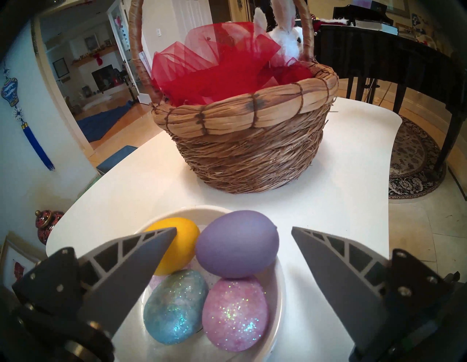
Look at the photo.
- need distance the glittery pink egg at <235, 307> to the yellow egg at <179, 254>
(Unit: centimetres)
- ~5.2 centimeters
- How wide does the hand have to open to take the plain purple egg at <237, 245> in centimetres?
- ~5.2 centimeters
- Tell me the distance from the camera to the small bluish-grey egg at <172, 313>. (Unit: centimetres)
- ~9.9 centimeters
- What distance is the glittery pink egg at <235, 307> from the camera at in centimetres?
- ~9.3 centimeters
